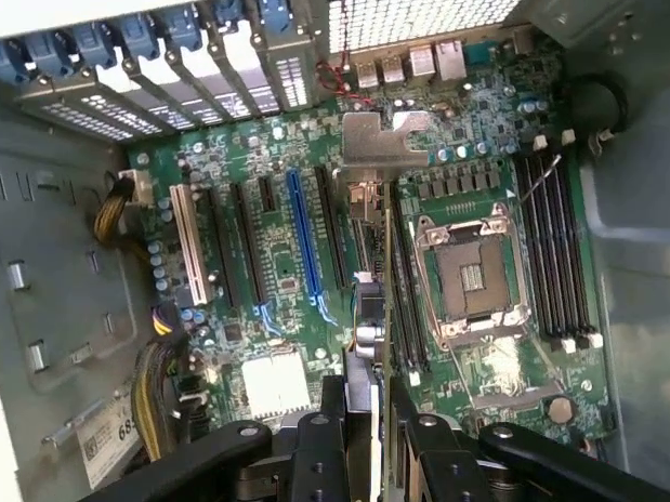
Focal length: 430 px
1. Depth comparison between point (363, 411) and the single motherboard @ (278, 264): which is farther? Answer in a sentence.
The single motherboard @ (278, 264), it's more distant.
2. Which of point (432, 303) and point (659, 179) is at the greater distance from the camera? Tell me briefly.
Looks like point (432, 303).
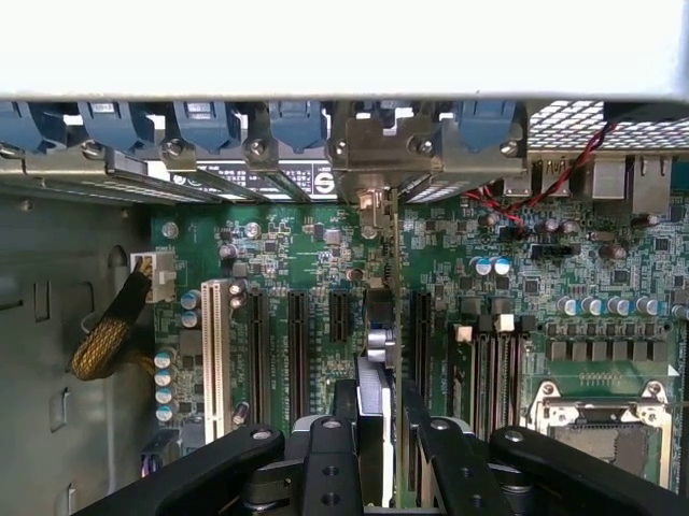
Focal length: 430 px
3. Depth comparison between the bright metal bracket @ (377, 145) and point (248, 239): which is farther? Answer in a sentence.
Point (248, 239), it's more distant.
4. Which of point (57, 356) and point (412, 294) is at the greater distance from the camera? Tell me briefly.
Looks like point (412, 294).
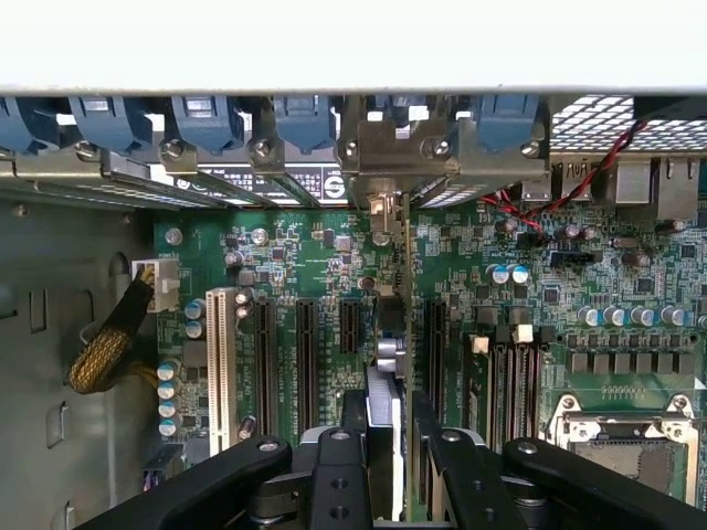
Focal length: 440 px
5. Depth comparison between the green motherboard @ (531, 309) and the blue slot clips @ (210, 116): which is farther? Answer in a sentence.
The green motherboard, it's more distant.
6. Which of point (409, 89) and point (580, 156) is at the greater distance from the camera? Tell me briefly.
Looks like point (580, 156).
